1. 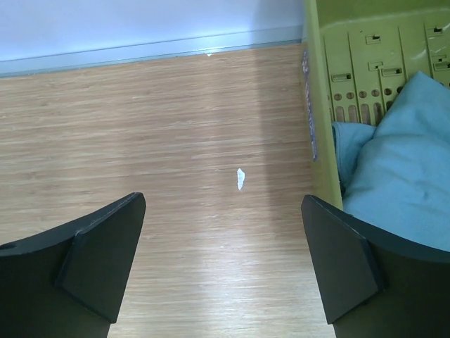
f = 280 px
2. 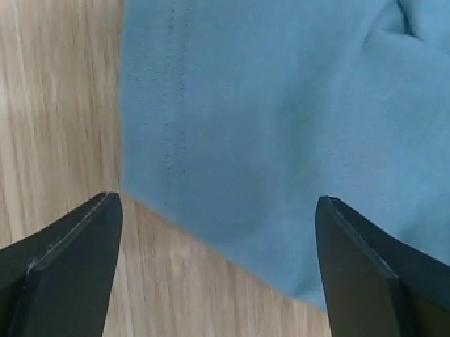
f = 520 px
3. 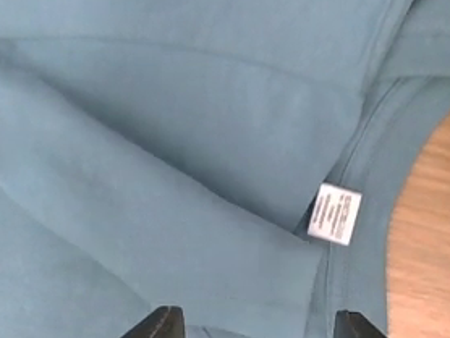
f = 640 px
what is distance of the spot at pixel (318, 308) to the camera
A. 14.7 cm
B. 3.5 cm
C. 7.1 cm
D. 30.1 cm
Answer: D
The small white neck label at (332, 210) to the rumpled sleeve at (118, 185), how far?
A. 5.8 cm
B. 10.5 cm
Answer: B
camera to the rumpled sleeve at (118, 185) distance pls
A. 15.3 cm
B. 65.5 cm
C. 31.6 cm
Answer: C
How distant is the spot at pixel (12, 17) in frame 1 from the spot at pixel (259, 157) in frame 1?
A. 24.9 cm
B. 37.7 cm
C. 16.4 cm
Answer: B
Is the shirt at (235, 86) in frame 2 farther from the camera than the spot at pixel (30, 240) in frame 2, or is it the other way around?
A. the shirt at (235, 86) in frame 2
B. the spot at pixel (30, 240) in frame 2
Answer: A
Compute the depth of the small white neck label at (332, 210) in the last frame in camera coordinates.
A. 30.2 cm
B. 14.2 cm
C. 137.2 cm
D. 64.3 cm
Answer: A
